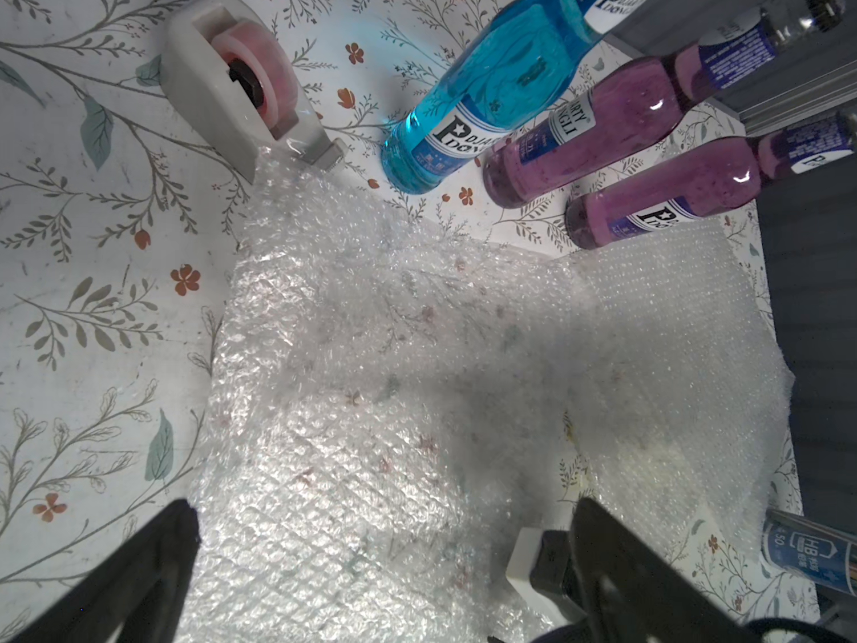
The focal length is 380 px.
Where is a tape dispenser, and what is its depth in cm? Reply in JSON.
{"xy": [230, 84], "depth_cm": 21.1}
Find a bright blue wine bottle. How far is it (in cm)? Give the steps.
Location: (512, 73)
Edges: (487, 26), (561, 94)
Span in the image = sqrt((561 - 487)**2 + (94 - 26)**2) = 100 px
Physical span ~ 5.1 cm
Distance = focal length * physical span / span in the image = 380 * 5.1 / 100 = 19.4 cm
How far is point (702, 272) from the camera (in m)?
0.508
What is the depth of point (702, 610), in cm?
6.2
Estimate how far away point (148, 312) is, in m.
0.220
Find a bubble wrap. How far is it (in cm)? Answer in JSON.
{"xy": [412, 351], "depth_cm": 29.6}
